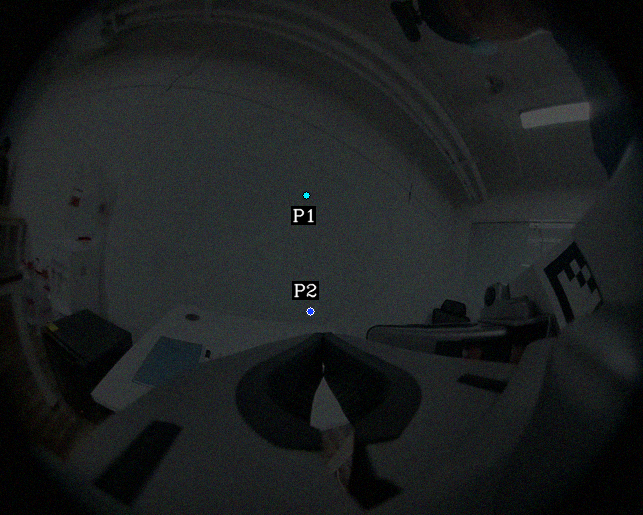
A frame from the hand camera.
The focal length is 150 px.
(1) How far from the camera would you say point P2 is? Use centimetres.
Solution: I'd estimate 108.9 cm.
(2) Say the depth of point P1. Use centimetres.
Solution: It's about 100.8 cm away.
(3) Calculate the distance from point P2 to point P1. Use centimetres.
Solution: Close to 83.6 cm.
